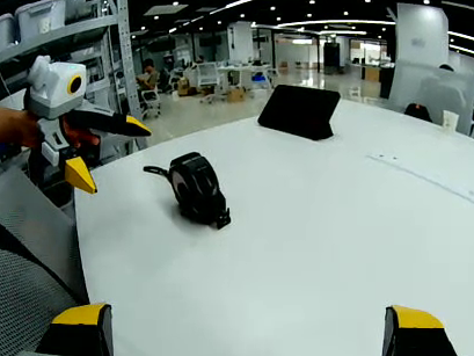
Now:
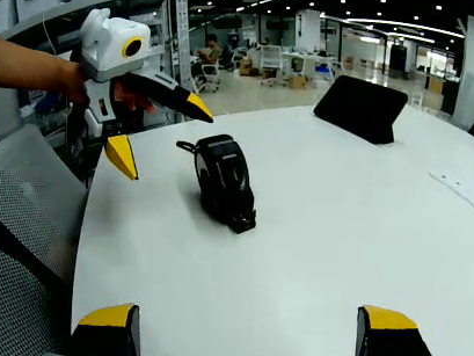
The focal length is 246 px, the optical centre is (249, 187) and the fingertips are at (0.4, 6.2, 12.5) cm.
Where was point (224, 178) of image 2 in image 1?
[200, 186]
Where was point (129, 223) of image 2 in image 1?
[123, 238]
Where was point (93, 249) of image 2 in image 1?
[97, 265]
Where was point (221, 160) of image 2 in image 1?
[196, 172]
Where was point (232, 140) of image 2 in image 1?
[200, 156]
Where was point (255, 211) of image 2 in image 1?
[229, 209]
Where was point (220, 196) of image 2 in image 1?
[198, 203]
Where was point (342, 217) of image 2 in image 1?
[299, 203]
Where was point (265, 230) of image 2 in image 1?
[239, 223]
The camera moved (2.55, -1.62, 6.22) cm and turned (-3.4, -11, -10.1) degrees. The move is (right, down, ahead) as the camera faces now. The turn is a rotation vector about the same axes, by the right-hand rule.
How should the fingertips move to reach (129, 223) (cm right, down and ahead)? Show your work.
In image 1: (123, 238)
Lens distortion: too large to triangulate
Depth by eye ≈ 27.5 cm
Right of the camera ≈ -14.8 cm
Down from the camera ≈ 4.4 cm
From the fingertips = (right, down, depth) − fingertips = (-14.8, 4.4, 27.5) − (0.4, 6.2, 12.5) = (-15.2, -1.8, 15.0) cm
Between the fingers? no
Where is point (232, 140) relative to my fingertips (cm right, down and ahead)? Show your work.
In image 1: (200, 156)
Lens distortion: small
Without the rotation = (200, 156) rotated by (3.4, 11, 10.1) degrees = (255, 138)
Shift in x = 255 − 232 = 23 px
Pixels from centre = 255 − 249 = 6 px
Depth = (focal length × move right − pixels from centre × move ahead) ÷ shift = (246 × 2.55 − 6 × 6.22) ÷ 23 = (627.3 − 37.32) ÷ 23 = 589.98 ÷ 23 = 25.7 cm
Right of the camera = (x − centre x) × depth ÷ focal length = (232 − 249) × 25.7 ÷ 246 = -1.8 cm
Down from the camera = (y − centre y) × depth ÷ focal length = (140 − 187) × 25.7 ÷ 246 = -4.9 cm
From the fingertips = (right, down, depth) − fingertips = (-1.8, -4.9, 25.7) − (0.4, 6.2, 12.5) = (-2.2, -11.1, 13.2) cm
Between the fingers? no
